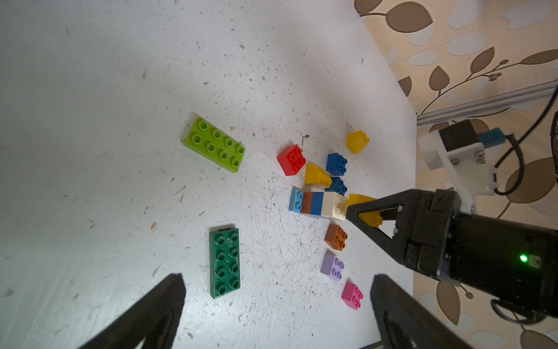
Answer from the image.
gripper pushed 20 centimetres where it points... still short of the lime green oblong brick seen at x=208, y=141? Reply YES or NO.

NO

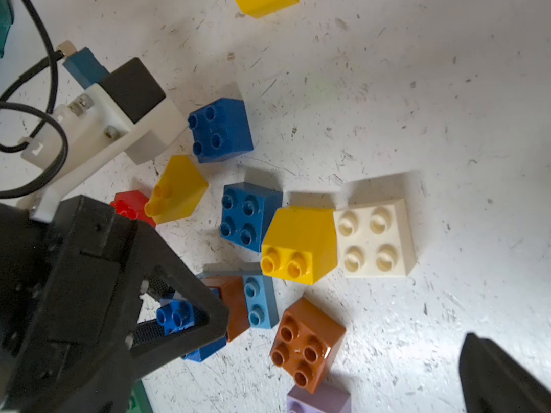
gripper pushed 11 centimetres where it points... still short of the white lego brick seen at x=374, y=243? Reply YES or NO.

NO

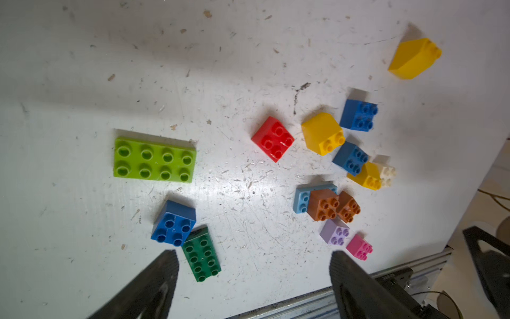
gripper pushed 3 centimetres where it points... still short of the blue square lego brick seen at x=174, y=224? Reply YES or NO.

YES

